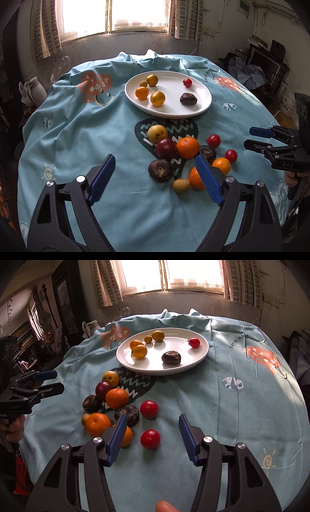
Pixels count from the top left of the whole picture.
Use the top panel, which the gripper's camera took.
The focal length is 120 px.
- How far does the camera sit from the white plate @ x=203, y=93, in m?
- 0.349 meters
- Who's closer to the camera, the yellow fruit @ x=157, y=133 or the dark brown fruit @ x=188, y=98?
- The yellow fruit
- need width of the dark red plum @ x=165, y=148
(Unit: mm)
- 38 millimeters
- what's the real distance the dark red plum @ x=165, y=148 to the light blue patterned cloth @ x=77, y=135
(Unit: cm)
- 19.4 centimeters
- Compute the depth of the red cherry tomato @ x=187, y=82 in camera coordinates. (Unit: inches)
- 14.4 inches
